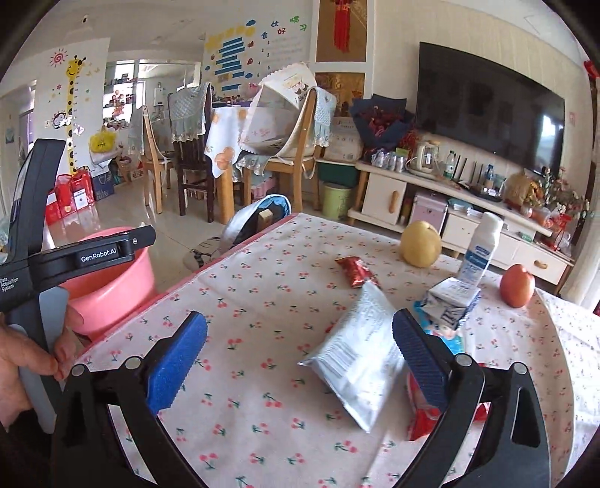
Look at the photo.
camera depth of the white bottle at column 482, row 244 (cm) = 28.8
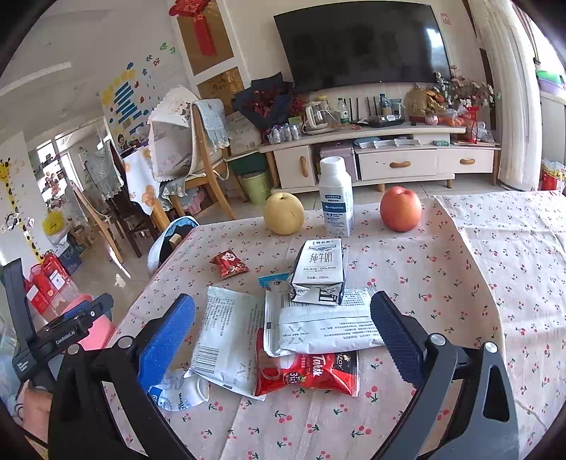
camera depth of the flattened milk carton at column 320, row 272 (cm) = 23.1
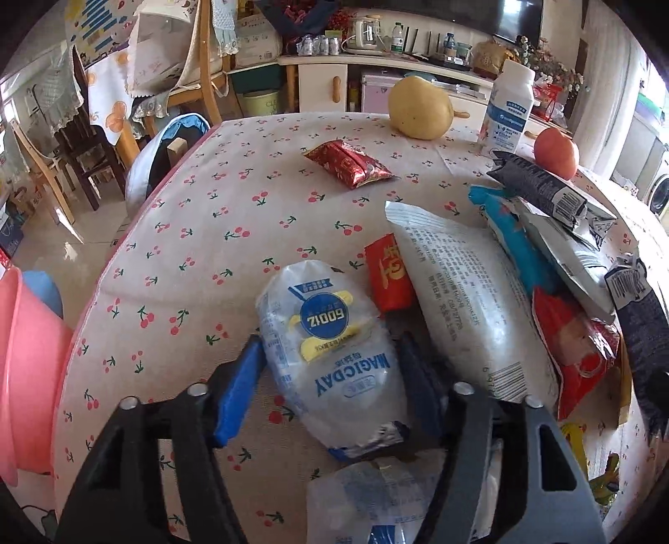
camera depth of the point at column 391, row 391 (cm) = 9.0
